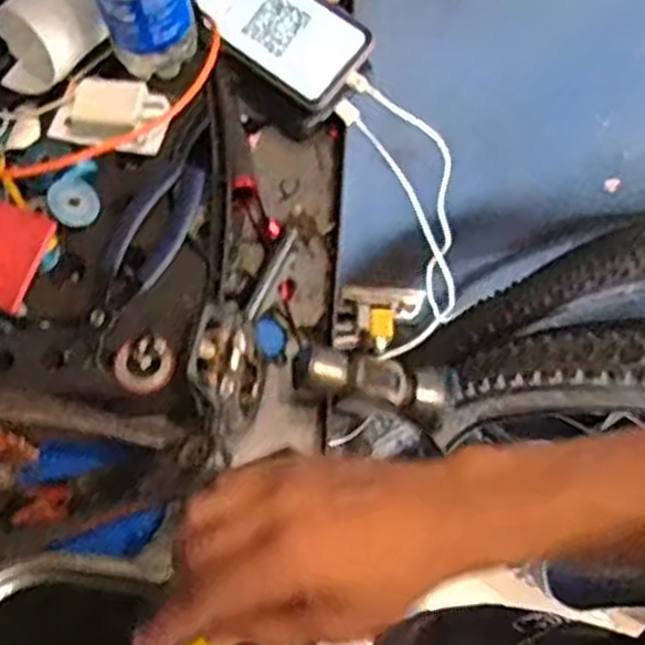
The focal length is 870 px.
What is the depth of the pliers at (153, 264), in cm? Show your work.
Edge pixels: (205, 169), (97, 352)
True size parallel to the image plane: about 14.8 cm
Size in the image = sqrt((205 - 97)^2 + (352 - 169)^2) = 212 px
Depth = focal length * true size / size in the image = 870 * 14.8 / 212 = 60.7 cm
